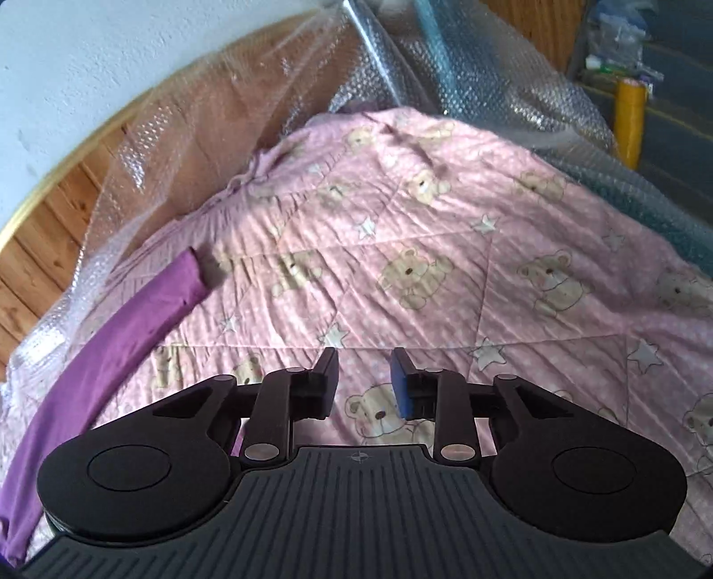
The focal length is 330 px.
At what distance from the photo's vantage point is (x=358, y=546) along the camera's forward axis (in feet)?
0.120

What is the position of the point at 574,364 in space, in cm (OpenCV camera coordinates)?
(14.1, 5.2, 18.4)

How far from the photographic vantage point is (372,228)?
0.335 meters

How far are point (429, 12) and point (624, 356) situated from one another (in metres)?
0.595

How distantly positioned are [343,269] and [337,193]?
0.432ft

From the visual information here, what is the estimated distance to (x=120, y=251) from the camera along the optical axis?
0.412 m

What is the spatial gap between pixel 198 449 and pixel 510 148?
0.404 metres

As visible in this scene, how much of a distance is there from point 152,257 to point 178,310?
189 millimetres

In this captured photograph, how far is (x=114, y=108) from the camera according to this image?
32.6 centimetres

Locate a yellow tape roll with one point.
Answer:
[629,116]

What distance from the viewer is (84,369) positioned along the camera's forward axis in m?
0.332

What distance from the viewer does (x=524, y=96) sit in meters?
0.482

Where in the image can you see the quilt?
(446, 267)

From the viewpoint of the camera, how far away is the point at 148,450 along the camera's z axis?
2.02 inches

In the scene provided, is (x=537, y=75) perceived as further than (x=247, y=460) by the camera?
Yes

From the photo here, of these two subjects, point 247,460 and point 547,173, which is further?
point 547,173

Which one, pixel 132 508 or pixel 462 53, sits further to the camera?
pixel 462 53

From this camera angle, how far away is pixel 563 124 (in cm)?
46.2

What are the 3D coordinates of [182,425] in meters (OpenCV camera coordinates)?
(-0.040, 0.031, 0.062)
